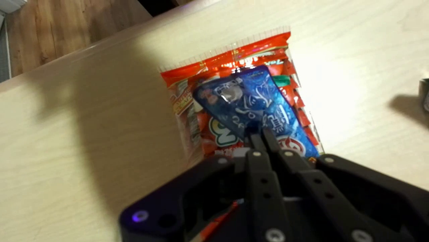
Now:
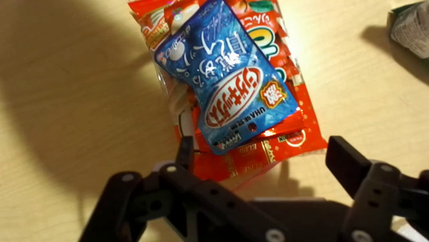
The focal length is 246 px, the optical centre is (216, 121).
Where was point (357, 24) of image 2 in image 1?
[383, 92]
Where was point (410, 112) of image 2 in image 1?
out of view
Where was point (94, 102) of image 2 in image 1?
[124, 158]
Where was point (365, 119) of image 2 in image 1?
hidden
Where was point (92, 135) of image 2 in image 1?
[119, 189]
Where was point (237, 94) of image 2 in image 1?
moved
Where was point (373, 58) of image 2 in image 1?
[405, 129]
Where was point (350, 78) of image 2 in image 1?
[378, 149]
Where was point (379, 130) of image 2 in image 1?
hidden
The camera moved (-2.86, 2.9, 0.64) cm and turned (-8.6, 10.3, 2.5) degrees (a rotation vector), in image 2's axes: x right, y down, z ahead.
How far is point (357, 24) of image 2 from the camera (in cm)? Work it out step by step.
In image 1: (383, 92)
Lens distortion: small
Without the rotation = (383, 92) rotated by (8.6, -10.3, -2.5) degrees = (327, 52)
Shift in x = 327 − 357 = -30 px
Pixels from centre = 327 − 216 = 111 px
Depth = (focal length × move right − pixels from centre × move ahead) ÷ shift = (246 × (-2.86) − 111 × 0.64) ÷ (-30) = (-703.56 − 71.04) ÷ (-30) = -774.6 ÷ (-30) = 25.8 cm
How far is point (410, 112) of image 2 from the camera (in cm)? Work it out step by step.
In image 1: out of view, so can't triangulate
Estimated depth ≈ 25.4 cm
